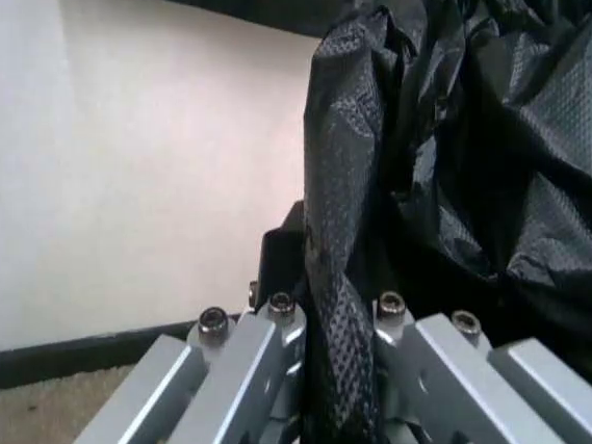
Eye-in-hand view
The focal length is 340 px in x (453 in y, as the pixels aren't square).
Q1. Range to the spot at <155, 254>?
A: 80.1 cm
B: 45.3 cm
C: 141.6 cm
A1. B

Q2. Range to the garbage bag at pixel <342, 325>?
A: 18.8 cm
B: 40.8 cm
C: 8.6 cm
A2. C

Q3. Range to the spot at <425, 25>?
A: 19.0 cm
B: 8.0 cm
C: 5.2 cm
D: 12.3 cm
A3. D

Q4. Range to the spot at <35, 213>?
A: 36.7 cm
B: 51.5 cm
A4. A

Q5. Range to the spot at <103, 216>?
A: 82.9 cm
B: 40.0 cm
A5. B

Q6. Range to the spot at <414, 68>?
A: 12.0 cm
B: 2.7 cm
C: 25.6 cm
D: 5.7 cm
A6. A

